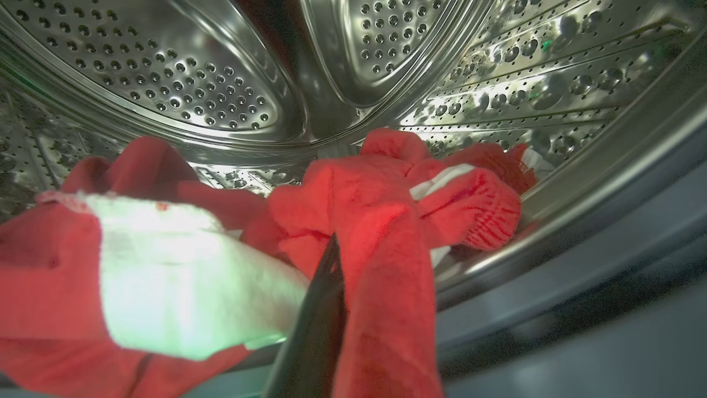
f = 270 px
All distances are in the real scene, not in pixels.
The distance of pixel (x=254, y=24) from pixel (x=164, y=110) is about 14.5 cm.
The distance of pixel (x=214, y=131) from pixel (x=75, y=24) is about 15.6 cm.
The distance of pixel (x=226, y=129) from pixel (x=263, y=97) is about 6.4 cm.
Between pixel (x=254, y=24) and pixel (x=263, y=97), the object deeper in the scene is pixel (x=263, y=97).
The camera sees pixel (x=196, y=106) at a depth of 31.7 cm.
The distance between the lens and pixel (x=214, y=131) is 33.9 cm.
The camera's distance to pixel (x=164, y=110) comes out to 30.9 cm.
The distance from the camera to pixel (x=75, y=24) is 23.8 cm.
